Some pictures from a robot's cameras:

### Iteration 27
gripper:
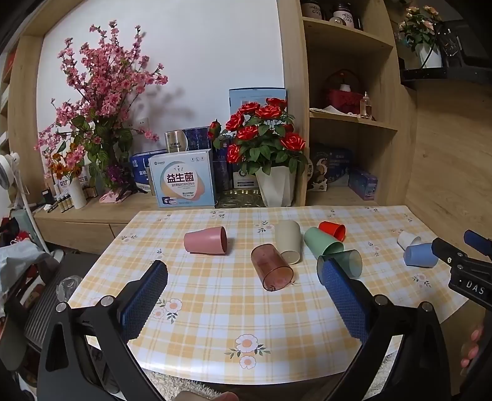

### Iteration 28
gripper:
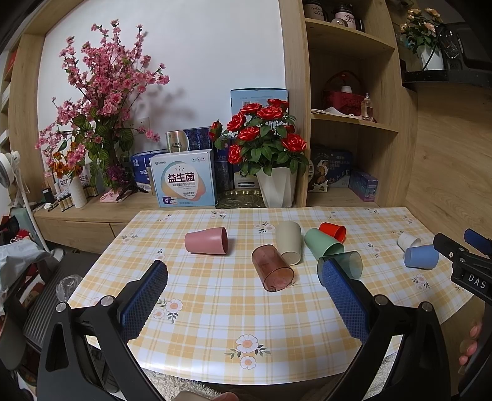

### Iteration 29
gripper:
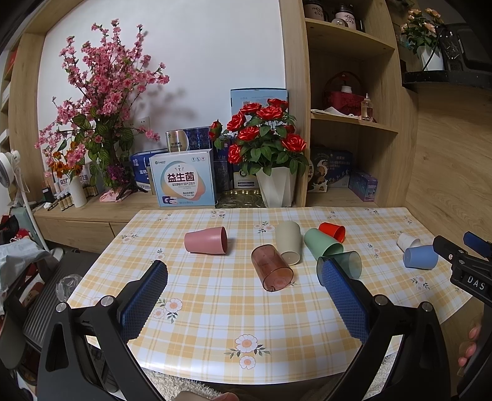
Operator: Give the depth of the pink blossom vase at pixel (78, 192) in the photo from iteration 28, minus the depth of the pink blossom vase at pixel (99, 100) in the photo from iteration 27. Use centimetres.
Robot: 19 cm
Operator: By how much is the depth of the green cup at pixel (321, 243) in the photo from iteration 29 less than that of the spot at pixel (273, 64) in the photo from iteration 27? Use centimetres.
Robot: 37 cm
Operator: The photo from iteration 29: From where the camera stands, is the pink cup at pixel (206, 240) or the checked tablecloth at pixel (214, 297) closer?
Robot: the checked tablecloth
